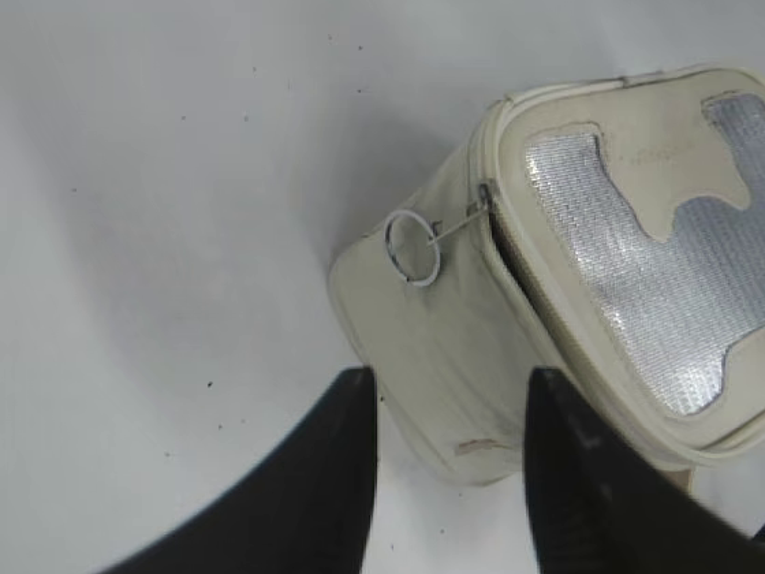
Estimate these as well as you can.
In the left-right direction, the zipper at (503, 228) is displaced from the claw by two centimetres right.
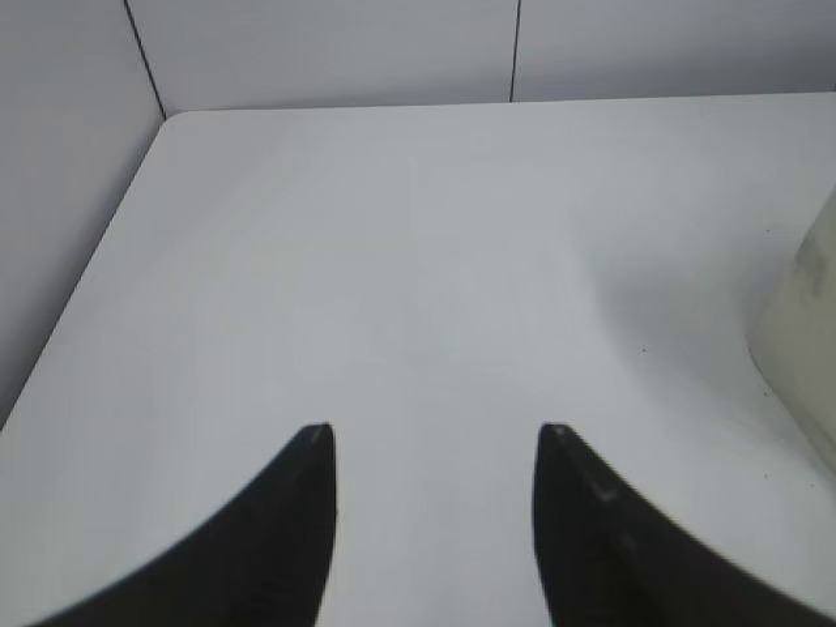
In the left-right direction, the bag at (800, 353) is displaced from the claw by twenty-two centimetres right.
